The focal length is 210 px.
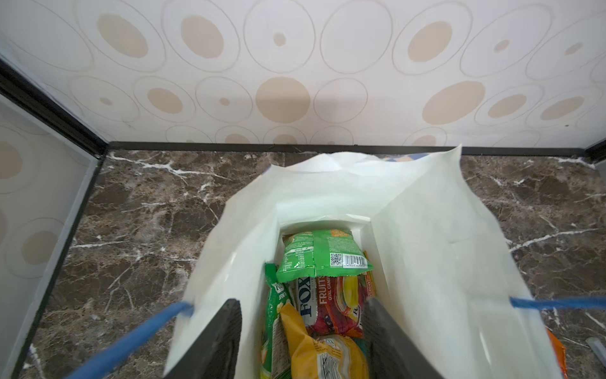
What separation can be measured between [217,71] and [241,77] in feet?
0.12

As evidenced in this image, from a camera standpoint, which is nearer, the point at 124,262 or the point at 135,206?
the point at 124,262

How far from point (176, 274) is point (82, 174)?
0.34 metres

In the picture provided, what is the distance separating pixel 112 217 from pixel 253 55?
0.39 meters

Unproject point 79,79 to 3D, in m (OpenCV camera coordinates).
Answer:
(-0.379, -0.175, 0.356)

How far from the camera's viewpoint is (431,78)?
1.223 ft

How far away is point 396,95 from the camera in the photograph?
1.328 feet

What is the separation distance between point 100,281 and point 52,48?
0.35 metres

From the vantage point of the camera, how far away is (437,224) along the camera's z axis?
19.4cm

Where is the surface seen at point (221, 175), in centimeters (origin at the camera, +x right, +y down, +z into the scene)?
(-17.3, -2.8, 45.3)

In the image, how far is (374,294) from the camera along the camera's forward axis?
0.32 meters

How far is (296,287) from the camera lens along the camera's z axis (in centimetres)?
33.0

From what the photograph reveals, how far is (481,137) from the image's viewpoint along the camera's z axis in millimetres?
509

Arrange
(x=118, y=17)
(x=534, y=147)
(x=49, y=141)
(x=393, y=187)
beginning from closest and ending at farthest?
1. (x=393, y=187)
2. (x=118, y=17)
3. (x=49, y=141)
4. (x=534, y=147)

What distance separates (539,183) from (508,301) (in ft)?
1.70

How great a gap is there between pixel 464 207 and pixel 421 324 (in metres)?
0.12

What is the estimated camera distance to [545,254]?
0.41 m

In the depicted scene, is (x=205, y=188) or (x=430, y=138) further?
(x=430, y=138)

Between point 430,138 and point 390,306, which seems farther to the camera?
point 430,138

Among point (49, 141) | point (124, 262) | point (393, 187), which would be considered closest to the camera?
point (393, 187)

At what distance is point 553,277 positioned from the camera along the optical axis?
1.307 ft

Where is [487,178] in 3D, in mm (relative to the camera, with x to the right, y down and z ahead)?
(404, -23, 474)

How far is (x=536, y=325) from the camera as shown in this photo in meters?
0.13
